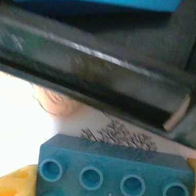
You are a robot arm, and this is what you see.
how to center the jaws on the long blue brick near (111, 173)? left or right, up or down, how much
0.0 cm right, 1.2 cm up
